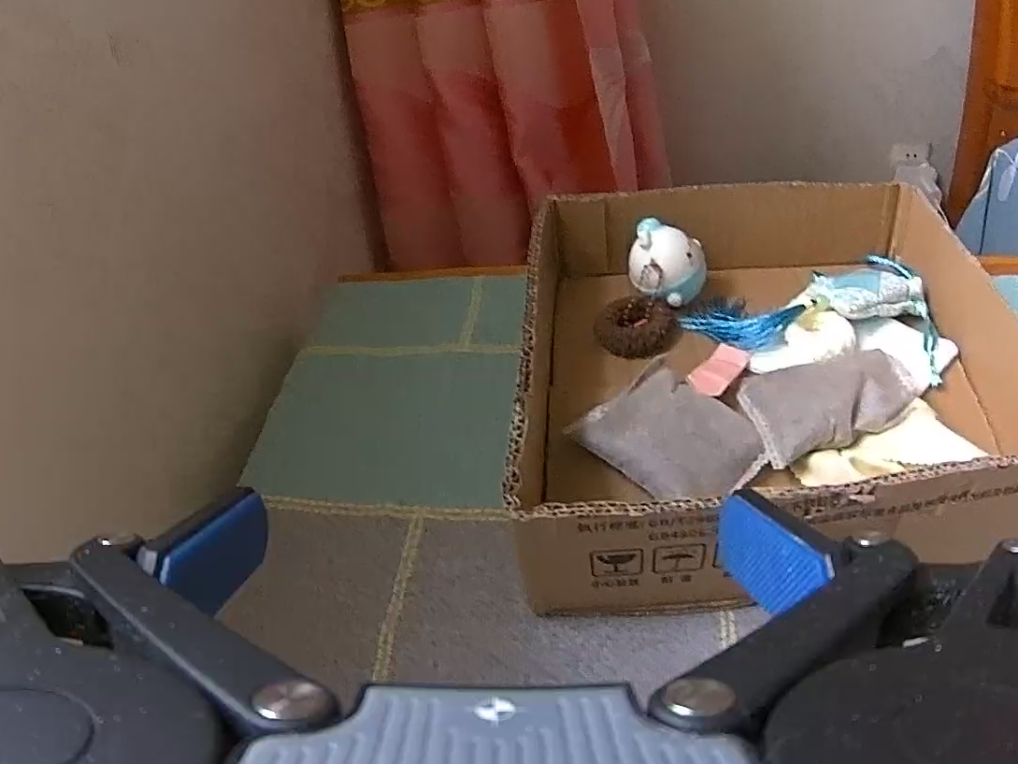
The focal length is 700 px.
Q1. If the items were listed from top to bottom as they appear in the image, would the smooth plush toy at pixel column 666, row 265 come before the grey fabric pouch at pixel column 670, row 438? Answer in JSON.
A1. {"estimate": "yes"}

Q2. Cutting the print down the middle and keeping only the right piece, would you still have most of the smooth plush toy? Answer in JSON.
A2. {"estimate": "yes"}

